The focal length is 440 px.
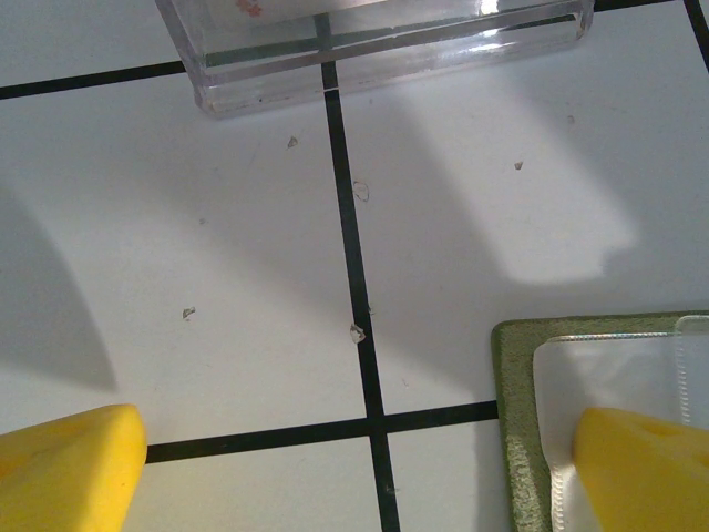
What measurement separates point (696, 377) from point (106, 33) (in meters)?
0.18

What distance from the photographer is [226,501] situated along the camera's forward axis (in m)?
0.10

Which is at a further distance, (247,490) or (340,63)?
(340,63)

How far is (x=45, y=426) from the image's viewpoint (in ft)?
0.26

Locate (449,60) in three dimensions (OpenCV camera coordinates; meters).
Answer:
(0.026, -0.056, 0.117)

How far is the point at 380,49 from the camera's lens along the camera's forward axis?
0.386ft

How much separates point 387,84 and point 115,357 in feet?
0.32

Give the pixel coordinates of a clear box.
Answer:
(376, 44)

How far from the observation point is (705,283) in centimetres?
10.1

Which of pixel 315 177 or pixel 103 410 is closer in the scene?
pixel 103 410

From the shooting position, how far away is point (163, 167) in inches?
4.50

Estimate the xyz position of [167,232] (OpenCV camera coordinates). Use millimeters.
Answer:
(-47, -9, 111)

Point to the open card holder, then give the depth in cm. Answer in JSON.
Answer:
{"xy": [516, 428], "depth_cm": 9.6}

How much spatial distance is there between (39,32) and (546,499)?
18.0 cm

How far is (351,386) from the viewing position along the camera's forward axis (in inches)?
3.96

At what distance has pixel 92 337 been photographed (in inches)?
4.16

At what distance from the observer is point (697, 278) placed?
0.10 m

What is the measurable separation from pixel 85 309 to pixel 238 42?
0.261 feet
